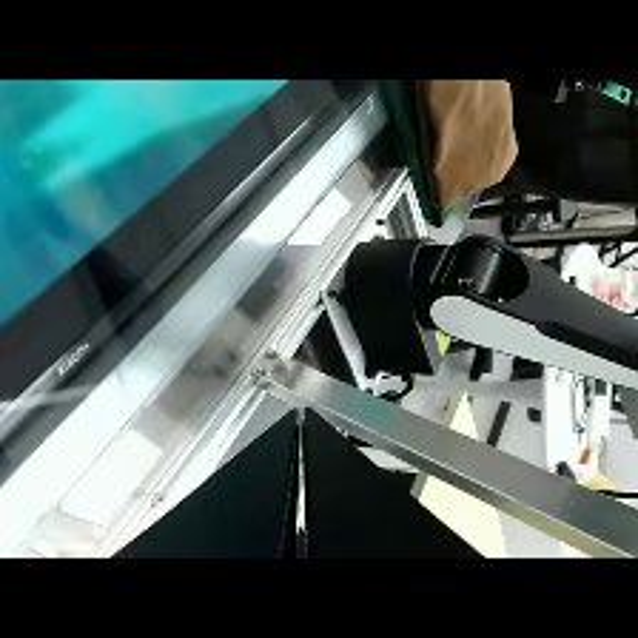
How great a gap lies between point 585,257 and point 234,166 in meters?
1.33

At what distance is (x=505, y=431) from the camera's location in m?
3.19

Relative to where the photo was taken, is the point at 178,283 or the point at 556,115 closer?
the point at 178,283

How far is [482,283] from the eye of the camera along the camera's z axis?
1.979ft

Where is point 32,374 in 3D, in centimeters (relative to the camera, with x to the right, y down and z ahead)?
(-16.4, 2.8, 42.3)

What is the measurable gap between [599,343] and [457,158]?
366mm

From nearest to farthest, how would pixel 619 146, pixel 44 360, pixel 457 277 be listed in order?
pixel 44 360 → pixel 457 277 → pixel 619 146

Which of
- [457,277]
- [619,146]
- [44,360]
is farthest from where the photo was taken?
[619,146]

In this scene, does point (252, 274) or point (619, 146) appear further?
point (619, 146)

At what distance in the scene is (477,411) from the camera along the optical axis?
3094 mm

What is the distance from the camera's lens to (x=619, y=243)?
2945 millimetres

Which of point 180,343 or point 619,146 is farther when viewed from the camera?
point 619,146

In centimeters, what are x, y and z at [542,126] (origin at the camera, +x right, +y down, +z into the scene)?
(53.4, -44.4, 149.0)

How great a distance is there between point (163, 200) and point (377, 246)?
24.9 cm

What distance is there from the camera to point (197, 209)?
1.789 feet

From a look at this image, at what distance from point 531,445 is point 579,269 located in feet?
5.37

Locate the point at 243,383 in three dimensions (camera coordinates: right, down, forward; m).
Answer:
(-0.045, 0.045, 0.573)

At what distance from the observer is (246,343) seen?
589 millimetres

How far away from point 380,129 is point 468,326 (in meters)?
0.29

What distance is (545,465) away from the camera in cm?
149.9

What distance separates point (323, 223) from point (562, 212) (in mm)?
1194

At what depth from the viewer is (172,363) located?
510mm

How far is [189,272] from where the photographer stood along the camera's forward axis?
1.753 feet
